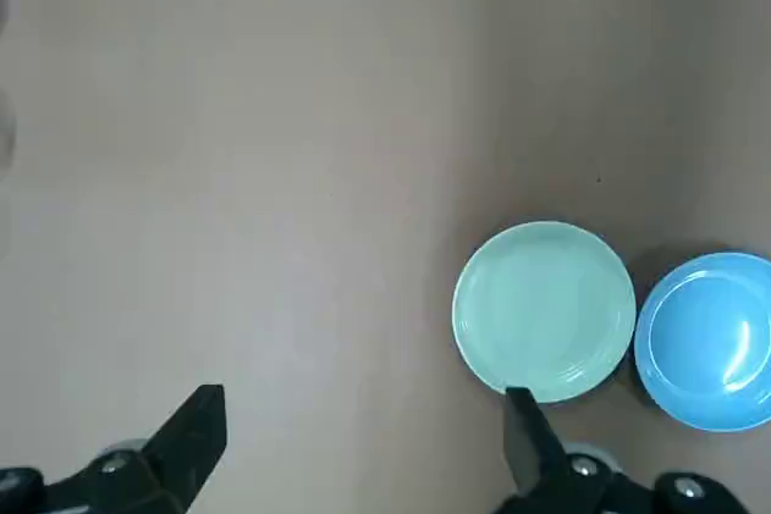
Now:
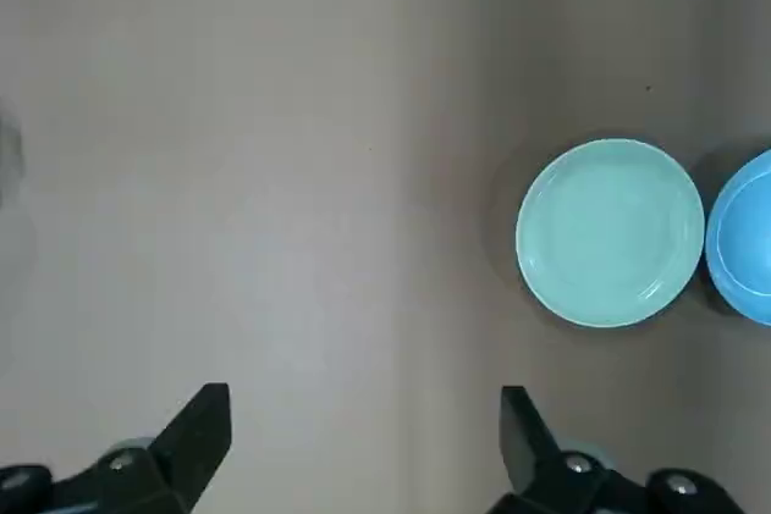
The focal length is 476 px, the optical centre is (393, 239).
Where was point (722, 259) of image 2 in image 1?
[650, 353]
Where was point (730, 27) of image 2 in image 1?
[675, 137]
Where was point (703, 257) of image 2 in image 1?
[630, 349]
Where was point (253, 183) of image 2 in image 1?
[213, 216]
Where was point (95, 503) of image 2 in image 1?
on the gripper
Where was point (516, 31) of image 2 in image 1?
[477, 112]
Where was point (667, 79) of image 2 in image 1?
[614, 176]
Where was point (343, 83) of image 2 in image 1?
[311, 136]
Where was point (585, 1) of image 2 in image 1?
[544, 94]
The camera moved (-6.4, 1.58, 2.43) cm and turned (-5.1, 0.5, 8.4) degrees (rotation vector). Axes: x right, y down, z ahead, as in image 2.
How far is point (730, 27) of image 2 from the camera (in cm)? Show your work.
Same point in image 1: (675, 137)
Lens distortion: small
With the camera's turn undone = (675, 137) rotated by (5.1, -0.5, -8.4) degrees = (656, 51)
Parallax in x = 656 − 730 = -74 px
Pixels from centre = 656 − 393 = 263 px
Depth = (focal length × move right − pixels from centre × move ahead) ÷ parallax = (476 × (-6.4) − 263 × 2.43) ÷ (-74) = (-3046.4 − 639.09) ÷ (-74) = -3685.49 ÷ (-74) = 49.8 cm
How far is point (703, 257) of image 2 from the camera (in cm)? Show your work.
Same point in image 1: (630, 349)
Lens distortion: small
With the camera's turn undone = (630, 349) rotated by (5.1, -0.5, -8.4) degrees = (632, 270)
Parallax in x = 632 − 703 = -71 px
Pixels from centre = 632 − 393 = 239 px
Depth = (focal length × move right − pixels from centre × move ahead) ÷ parallax = (476 × (-6.4) − 239 × 2.43) ÷ (-71) = (-3046.4 − 580.77) ÷ (-71) = -3627.17 ÷ (-71) = 51.1 cm
